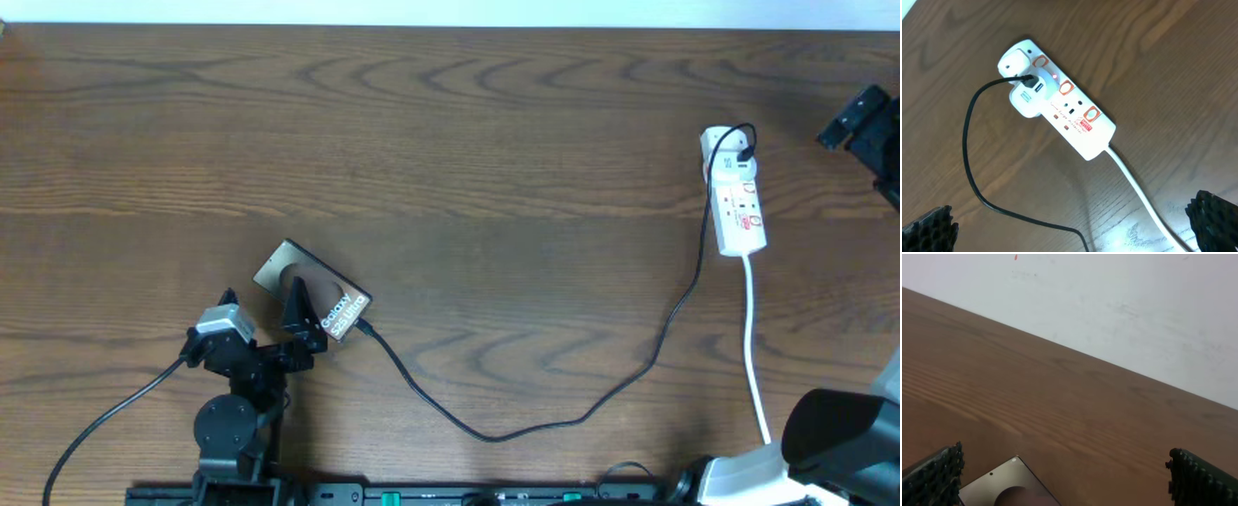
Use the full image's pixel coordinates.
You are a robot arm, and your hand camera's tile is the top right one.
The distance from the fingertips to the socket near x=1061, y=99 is 10.5 in.
